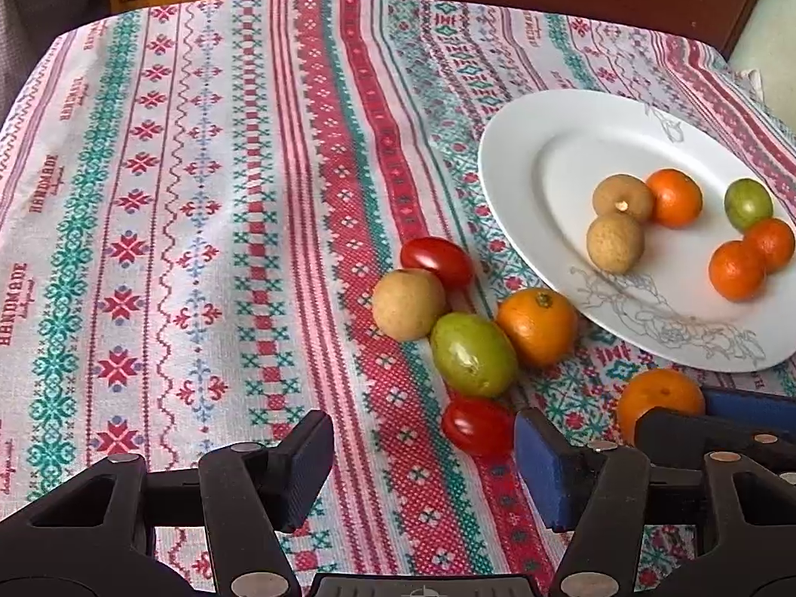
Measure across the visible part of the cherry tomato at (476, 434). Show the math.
True size ≈ 2.0 cm
Opposite edges: (470, 455), (488, 398)
Size in the image = √((488 - 470)² + (455 - 398)²) = 60 px
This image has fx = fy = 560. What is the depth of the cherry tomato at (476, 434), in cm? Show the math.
Depth = focal length × true size / size in the image = 560 × 2.0 / 60 = 18.7 cm
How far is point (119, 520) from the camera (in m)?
0.070
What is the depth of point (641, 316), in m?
0.227
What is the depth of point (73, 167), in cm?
23.3
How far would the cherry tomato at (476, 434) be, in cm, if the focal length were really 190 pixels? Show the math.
Depth = focal length × true size / size in the image = 190 × 2.0 / 60 = 6.3 cm
